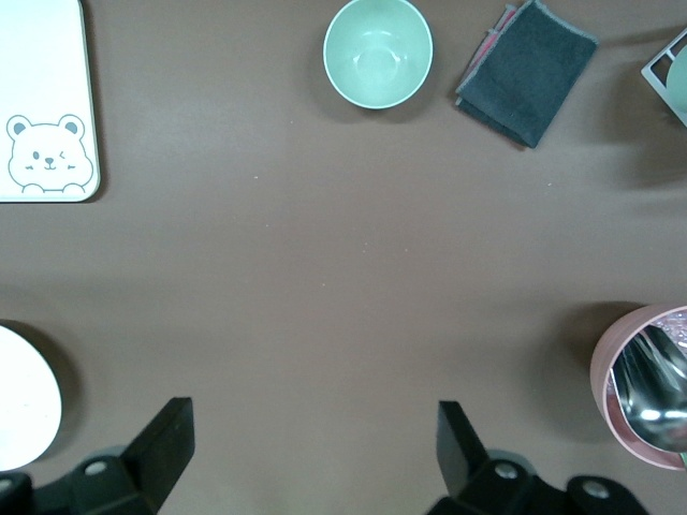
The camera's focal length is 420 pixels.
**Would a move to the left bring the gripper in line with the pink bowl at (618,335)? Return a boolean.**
false

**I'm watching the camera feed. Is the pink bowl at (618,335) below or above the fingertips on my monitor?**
above

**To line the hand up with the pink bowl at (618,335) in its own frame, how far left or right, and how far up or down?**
326 mm to the right, 63 mm down

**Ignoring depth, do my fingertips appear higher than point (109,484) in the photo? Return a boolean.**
true

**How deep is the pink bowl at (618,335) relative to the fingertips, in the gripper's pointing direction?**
300 mm

